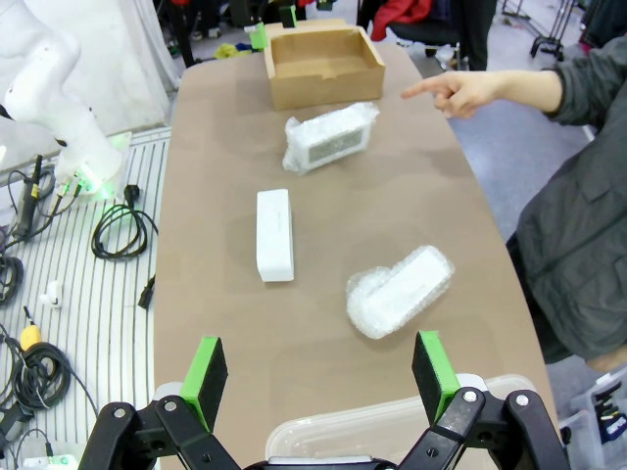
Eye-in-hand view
Quick sanity check: the bare clock seen at (274, 234) more than 68 cm out from the camera?
A. No B. Yes

A

Would pixel (477, 126) be more than 310 cm from the camera in this shot?
A. Yes B. No

B

whats closer to the camera pixel (168, 192) or pixel (197, 16)
A. pixel (197, 16) B. pixel (168, 192)

B

Please compare pixel (50, 112) and pixel (168, 377) and say which is nearer to the camera.
A. pixel (168, 377) B. pixel (50, 112)

A

camera to pixel (342, 140) distance pls
A. 139.2 cm B. 93.3 cm C. 62.5 cm D. 207.8 cm

C

